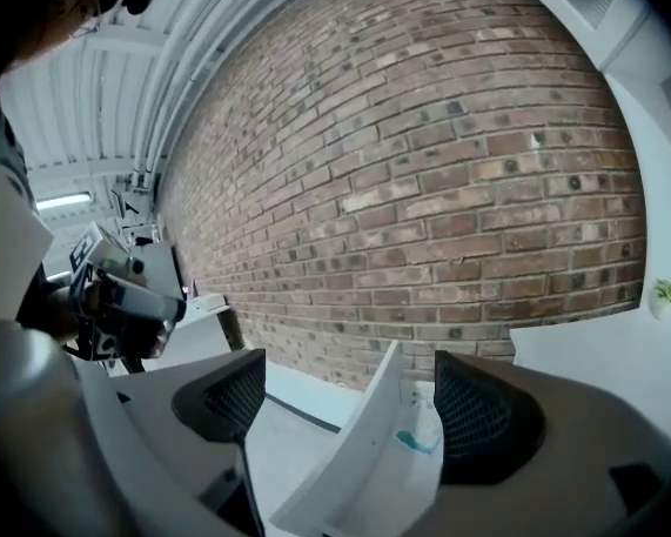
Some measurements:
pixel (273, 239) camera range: 728 millimeters
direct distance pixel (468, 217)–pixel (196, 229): 1706 millimeters
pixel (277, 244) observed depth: 719 millimeters
